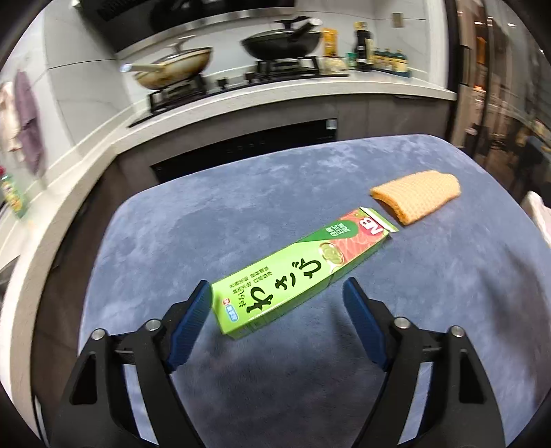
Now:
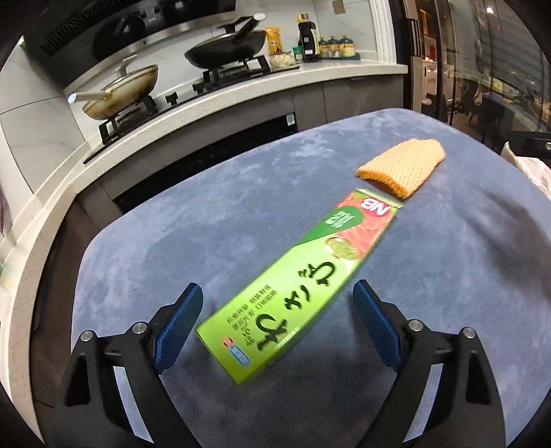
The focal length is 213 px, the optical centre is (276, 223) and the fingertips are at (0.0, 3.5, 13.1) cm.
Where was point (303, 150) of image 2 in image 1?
[331, 160]
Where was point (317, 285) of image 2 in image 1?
[303, 276]
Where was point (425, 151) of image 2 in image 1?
[440, 185]
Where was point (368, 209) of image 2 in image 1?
[365, 226]
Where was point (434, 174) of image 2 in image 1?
[444, 208]
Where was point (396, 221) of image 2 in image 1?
[390, 242]
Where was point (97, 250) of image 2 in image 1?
[130, 210]
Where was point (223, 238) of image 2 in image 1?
[243, 224]
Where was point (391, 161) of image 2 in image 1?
[403, 188]
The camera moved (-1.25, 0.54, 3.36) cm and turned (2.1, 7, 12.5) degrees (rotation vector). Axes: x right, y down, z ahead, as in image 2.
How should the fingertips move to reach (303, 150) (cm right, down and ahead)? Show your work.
Same point in image 1: (331, 160)
Lens distortion: too large to triangulate
Estimated depth ~ 27.1 cm
Right of the camera ~ 3.6 cm
Down from the camera ~ -9.8 cm
From the fingertips = (right, down, depth) - fingertips = (3.6, -9.8, 27.1) - (0.0, 3.5, 13.1) = (3.6, -13.3, 14.0) cm
Would closing now pinch that exact spot? no
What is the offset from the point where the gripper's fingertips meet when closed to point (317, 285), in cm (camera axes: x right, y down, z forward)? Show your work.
Same point in image 1: (303, 276)
Lens distortion: small
With the camera's turn undone = (303, 276) rotated by (-2.1, -7, -12.5) degrees = (289, 279)
Parallax in x = 289 - 317 = -28 px
Pixels from centre = 289 - 276 = 13 px
Depth = (focal length * move right - pixels from centre * move ahead) / parallax = (213 * (-1.25) - 13 * 3.36) / (-28) = (-266.25 - 43.68) / (-28) = -309.93 / (-28) = 11.1 cm
Right of the camera ~ 2.3 cm
Down from the camera ~ 3.4 cm
From the fingertips = (right, down, depth) - fingertips = (2.3, 3.4, 11.1) - (0.0, 3.5, 13.1) = (2.3, -0.1, -2.0) cm
Would closing now pinch that exact spot? maybe
